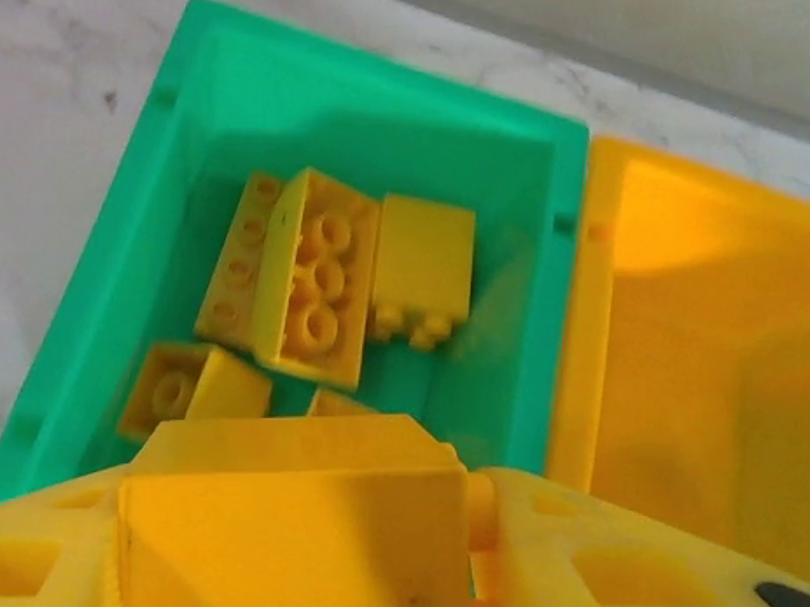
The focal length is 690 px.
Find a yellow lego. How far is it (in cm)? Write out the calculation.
Location: (424, 252)
Opposite edges: (415, 346), (431, 202)
Size in pixels = √((431 - 415)² + (346 - 202)²) = 145 px
Actual size ≈ 4.9 cm
Distance = focal length · actual size / size in pixels = 690 · 4.9 / 145 = 23.3 cm
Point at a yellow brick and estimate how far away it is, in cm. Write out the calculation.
Location: (188, 382)
Opposite edges: (130, 395), (256, 371)
Size in pixels = √((256 - 130)² + (395 - 371)²) = 128 px
Actual size ≈ 4.0 cm
Distance = focal length · actual size / size in pixels = 690 · 4.0 / 128 = 21.6 cm
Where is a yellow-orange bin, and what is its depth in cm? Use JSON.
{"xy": [712, 401], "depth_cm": 25.9}
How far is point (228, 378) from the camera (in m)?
0.207
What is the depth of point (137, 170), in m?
0.173
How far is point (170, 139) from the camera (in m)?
0.177
